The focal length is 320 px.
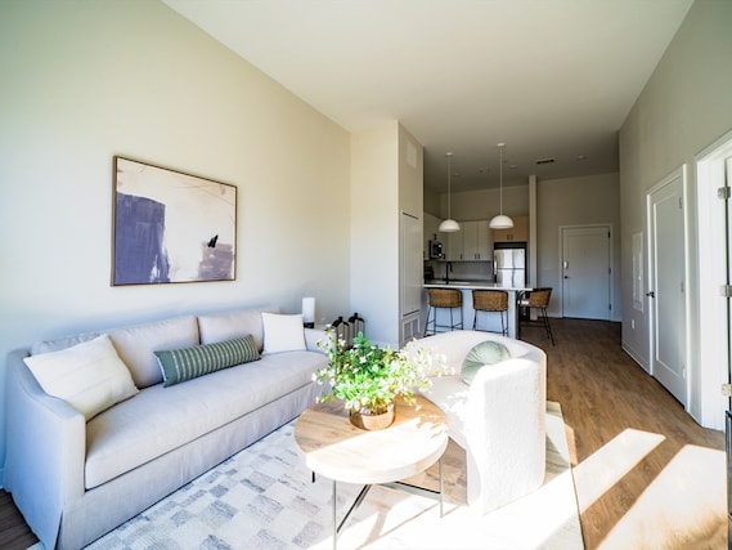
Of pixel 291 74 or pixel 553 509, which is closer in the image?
pixel 553 509

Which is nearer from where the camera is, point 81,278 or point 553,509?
point 553,509

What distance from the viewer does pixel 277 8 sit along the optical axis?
8.59ft

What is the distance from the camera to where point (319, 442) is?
141 cm

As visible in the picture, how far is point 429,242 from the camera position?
763cm

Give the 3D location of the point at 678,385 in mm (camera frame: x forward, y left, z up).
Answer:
(2688, -2788, -983)

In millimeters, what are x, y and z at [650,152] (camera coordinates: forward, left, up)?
(3294, -3091, 1326)

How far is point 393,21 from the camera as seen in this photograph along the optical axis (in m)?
2.68

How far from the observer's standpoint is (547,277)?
7.30 m

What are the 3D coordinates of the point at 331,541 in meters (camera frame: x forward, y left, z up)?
(1.42, 0.15, -1.17)

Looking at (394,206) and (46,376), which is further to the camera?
(394,206)

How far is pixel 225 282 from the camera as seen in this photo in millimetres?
3109

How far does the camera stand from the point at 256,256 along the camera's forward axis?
135 inches

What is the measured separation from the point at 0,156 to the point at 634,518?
149 inches

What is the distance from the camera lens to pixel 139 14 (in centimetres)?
246

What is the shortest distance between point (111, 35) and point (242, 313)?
2193 millimetres

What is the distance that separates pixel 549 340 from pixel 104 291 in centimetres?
564

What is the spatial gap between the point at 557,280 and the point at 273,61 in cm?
705

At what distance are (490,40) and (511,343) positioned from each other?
8.87 ft

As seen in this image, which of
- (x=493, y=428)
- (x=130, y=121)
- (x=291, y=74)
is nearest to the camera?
(x=493, y=428)

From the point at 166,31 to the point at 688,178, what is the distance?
4395 millimetres

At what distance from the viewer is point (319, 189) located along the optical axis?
4.29m

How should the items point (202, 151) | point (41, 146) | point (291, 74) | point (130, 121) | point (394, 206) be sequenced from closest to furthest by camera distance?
point (41, 146), point (130, 121), point (202, 151), point (291, 74), point (394, 206)
